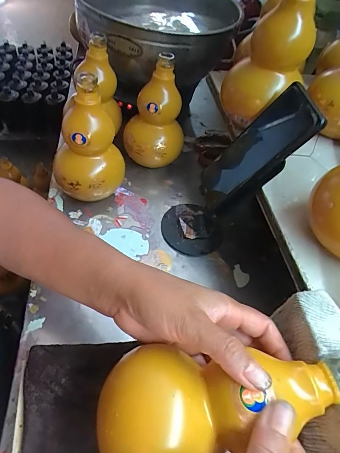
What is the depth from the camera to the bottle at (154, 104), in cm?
50.6
